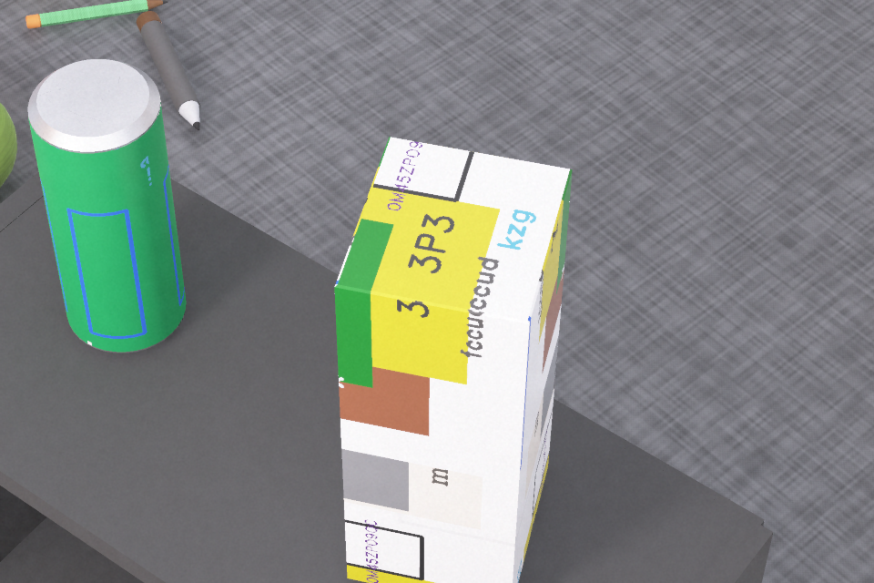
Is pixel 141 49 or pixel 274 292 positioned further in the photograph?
pixel 141 49

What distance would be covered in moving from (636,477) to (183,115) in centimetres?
55.2

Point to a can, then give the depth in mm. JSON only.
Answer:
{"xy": [109, 203], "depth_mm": 852}

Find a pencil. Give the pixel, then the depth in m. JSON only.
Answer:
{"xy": [91, 13], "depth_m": 1.407}

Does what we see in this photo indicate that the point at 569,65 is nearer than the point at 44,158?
No

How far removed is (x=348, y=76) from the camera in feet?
4.53

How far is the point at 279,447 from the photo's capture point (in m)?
0.90

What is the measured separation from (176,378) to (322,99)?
476 millimetres

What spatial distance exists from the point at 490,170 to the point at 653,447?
0.47 m

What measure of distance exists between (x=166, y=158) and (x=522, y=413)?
8.33 inches

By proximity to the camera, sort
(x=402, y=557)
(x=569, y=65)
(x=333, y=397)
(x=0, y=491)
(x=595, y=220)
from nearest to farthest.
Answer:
(x=402, y=557)
(x=333, y=397)
(x=0, y=491)
(x=595, y=220)
(x=569, y=65)

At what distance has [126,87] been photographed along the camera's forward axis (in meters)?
0.85

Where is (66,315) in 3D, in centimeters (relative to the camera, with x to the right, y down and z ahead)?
(-16.6, 1.1, 94.3)

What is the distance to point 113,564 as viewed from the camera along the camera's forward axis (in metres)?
1.12

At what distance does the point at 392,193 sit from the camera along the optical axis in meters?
0.74

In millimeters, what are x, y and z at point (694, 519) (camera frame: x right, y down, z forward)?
(107, 95, 874)

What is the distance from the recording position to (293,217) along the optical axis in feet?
4.26

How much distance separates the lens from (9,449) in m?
0.89

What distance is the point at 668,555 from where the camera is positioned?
2.828 ft
